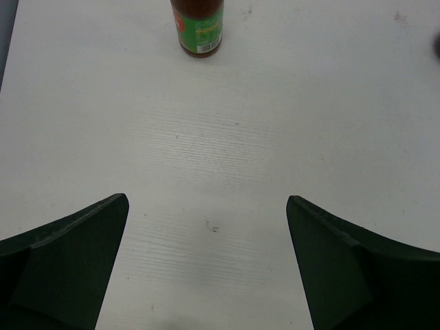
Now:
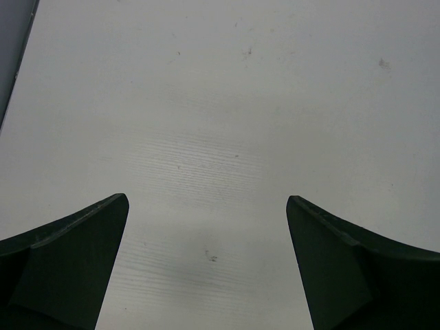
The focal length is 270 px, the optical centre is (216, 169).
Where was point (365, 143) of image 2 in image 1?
[376, 107]
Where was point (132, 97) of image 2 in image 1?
[127, 65]
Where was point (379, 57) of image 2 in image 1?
[395, 10]
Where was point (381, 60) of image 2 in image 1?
[397, 13]
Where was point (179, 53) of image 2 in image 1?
hidden
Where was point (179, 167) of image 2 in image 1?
[177, 136]
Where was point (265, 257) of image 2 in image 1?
[268, 227]
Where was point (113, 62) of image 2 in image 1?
[105, 28]
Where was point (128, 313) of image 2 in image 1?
[131, 282]
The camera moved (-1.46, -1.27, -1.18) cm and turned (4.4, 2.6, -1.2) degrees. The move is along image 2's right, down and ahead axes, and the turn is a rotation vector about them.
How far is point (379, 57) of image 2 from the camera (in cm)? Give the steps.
Match in image 1: (395, 10)
Lens distortion: small
Without the rotation = (395, 10) rotated by (-4.4, -2.6, 1.2) degrees = (374, 44)
Parallax in y = 44 − 57 = -13 px
Pixels from centre = 44 − 169 = -125 px
Depth = (focal length × move down − pixels from centre × move ahead) / parallax = (270 × (-1.27) − (-125) × (-1.18)) / (-13) = (-342.9 − 147.5) / (-13) = -490.4 / (-13) = 37.7 cm
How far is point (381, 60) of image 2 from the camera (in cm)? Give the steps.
Match in image 1: (397, 13)
Lens distortion: small
Without the rotation = (397, 13) rotated by (-4.4, -2.6, 1.2) degrees = (376, 47)
Parallax in y = 47 − 60 = -13 px
Pixels from centre = 47 − 169 = -122 px
Depth = (focal length × move down − pixels from centre × move ahead) / parallax = (270 × (-1.27) − (-122) × (-1.18)) / (-13) = (-342.9 − 143.96) / (-13) = -486.86 / (-13) = 37.5 cm
